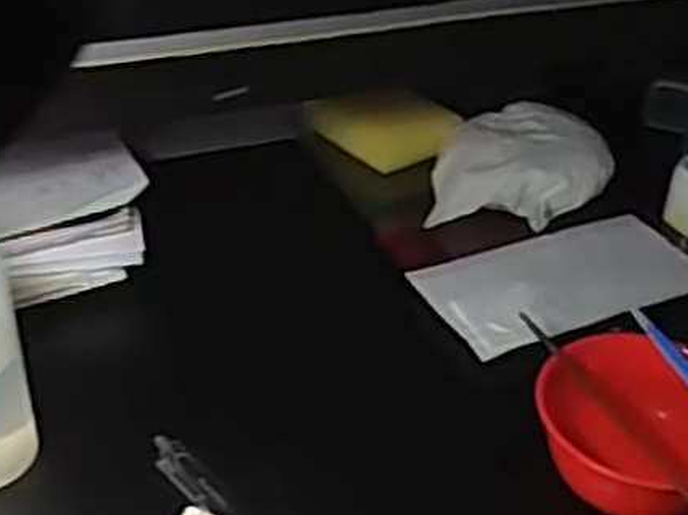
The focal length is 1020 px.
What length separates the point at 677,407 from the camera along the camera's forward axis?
514 millimetres

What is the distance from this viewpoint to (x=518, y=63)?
3.199 ft

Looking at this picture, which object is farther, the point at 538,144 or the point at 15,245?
the point at 538,144

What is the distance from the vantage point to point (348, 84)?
0.814 m

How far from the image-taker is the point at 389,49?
0.799 metres

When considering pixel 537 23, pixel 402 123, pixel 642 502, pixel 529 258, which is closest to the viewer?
pixel 642 502

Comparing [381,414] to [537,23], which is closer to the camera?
[381,414]

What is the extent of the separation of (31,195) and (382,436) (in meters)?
0.267

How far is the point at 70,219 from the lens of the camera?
0.627 meters

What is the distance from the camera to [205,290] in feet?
2.546

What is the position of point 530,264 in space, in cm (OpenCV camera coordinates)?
(12.4, 0.5, 67.2)

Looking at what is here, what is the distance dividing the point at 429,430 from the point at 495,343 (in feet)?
0.249

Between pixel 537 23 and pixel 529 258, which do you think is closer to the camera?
pixel 529 258

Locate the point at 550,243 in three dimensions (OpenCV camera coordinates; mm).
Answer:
(142, -10, 695)

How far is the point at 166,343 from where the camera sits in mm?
781

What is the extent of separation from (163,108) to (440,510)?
393 millimetres

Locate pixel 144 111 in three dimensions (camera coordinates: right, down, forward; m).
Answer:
(-0.154, -0.113, 0.819)

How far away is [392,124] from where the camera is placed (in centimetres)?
78.2

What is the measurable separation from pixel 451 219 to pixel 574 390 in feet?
0.704

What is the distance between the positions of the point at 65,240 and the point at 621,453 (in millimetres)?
346

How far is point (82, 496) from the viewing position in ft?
1.950

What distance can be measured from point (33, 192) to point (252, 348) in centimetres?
18.2

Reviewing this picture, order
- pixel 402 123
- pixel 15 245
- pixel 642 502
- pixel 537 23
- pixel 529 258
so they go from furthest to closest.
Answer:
pixel 537 23
pixel 402 123
pixel 529 258
pixel 15 245
pixel 642 502
